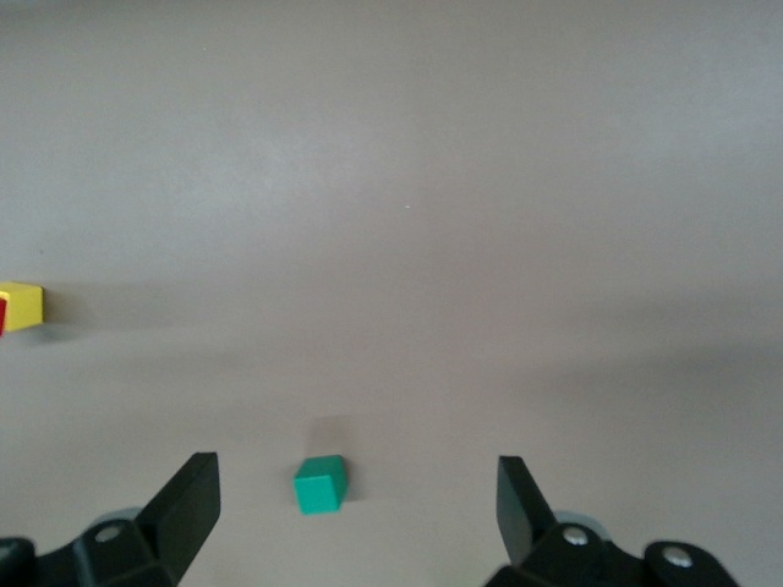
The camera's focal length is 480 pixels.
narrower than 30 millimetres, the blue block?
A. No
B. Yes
A
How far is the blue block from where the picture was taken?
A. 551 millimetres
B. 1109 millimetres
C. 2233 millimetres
A
